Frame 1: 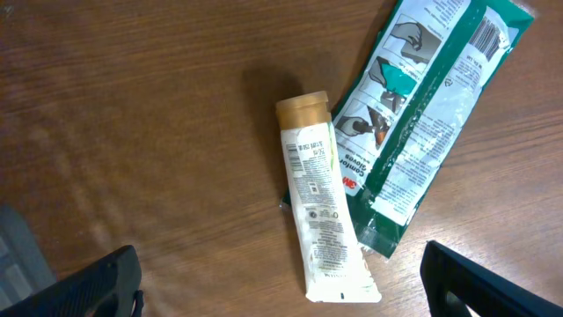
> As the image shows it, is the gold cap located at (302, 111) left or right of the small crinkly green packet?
left
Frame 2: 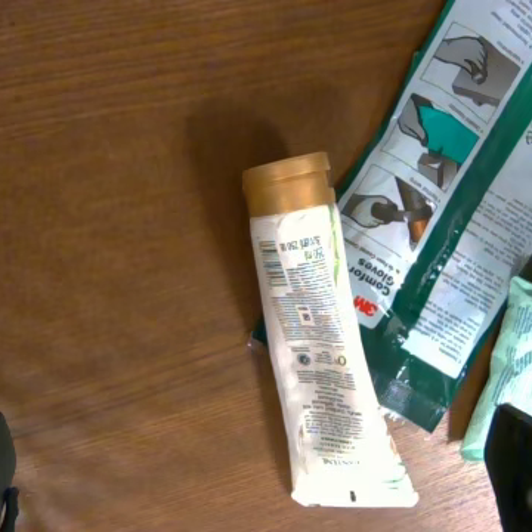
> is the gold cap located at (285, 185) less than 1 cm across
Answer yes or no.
no
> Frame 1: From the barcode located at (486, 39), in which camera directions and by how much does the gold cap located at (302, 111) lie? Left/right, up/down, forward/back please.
19.6 cm left / 8.5 cm down / 5.4 cm back
